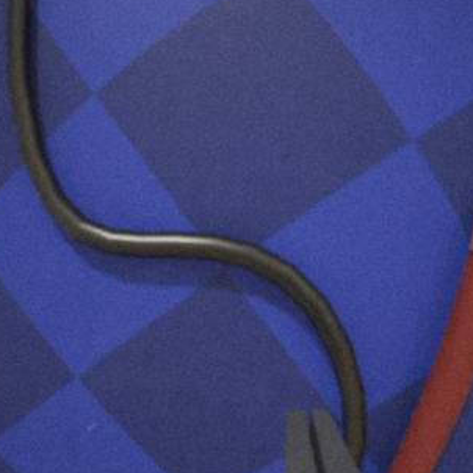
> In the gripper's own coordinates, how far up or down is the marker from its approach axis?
up by 1.2 cm
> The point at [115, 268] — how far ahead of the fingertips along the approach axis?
1.8 cm
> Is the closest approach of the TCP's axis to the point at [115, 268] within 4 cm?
no
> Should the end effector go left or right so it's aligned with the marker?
right
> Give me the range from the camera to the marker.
8.9 cm
